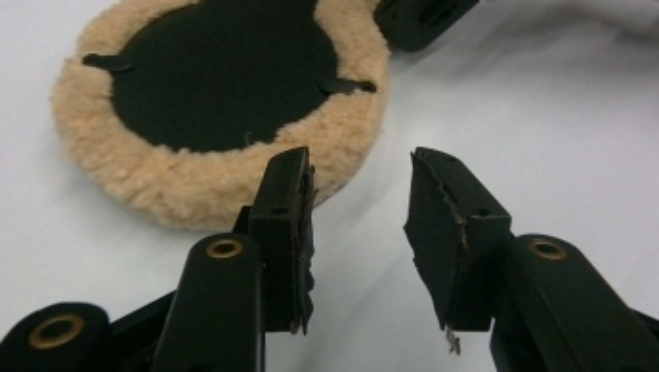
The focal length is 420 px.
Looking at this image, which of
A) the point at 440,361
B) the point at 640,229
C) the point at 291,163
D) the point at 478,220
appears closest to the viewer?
the point at 478,220

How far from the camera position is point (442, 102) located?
189 mm

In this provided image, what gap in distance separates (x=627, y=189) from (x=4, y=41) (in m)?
0.303

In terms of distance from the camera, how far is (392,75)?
19.9 cm

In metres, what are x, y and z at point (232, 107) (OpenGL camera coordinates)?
(-0.037, 0.030, -0.156)

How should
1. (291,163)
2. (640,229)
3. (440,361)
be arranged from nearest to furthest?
1. (291,163)
2. (440,361)
3. (640,229)

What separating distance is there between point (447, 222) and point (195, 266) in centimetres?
4.7

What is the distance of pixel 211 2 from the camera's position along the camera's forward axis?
0.614 ft

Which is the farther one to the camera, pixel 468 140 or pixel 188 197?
pixel 468 140

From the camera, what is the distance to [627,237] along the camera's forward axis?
0.154 meters

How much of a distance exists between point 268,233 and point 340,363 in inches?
2.83

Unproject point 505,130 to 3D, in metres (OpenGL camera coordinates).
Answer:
(0.077, 0.024, -0.181)

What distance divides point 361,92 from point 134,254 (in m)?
0.104

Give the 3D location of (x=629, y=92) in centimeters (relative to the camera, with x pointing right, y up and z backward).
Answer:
(14.1, 4.4, -19.5)

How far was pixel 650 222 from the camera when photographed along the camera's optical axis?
157 millimetres

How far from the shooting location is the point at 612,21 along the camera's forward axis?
8.82 inches

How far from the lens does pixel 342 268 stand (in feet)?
0.479

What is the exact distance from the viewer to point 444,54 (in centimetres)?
20.7

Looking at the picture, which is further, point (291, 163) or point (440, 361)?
point (440, 361)

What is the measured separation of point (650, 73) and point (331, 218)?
0.579 ft

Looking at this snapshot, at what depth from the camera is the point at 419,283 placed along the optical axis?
14.3 cm

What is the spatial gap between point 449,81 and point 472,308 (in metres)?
0.141
